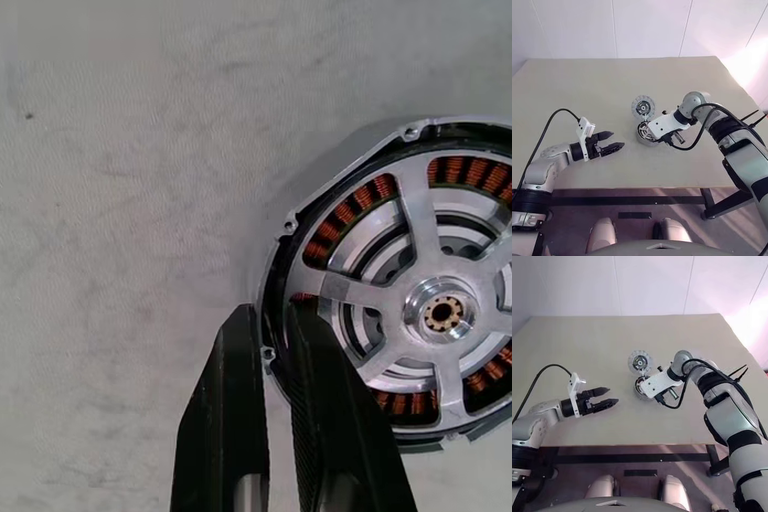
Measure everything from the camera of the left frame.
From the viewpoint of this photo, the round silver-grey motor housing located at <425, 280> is 102 millimetres away.
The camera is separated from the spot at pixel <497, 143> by 102 millimetres.
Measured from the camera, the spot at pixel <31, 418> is 135 millimetres away.
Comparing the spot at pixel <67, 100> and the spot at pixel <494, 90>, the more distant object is the spot at pixel <494, 90>.
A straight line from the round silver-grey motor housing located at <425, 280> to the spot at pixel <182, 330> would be 73 millimetres long.
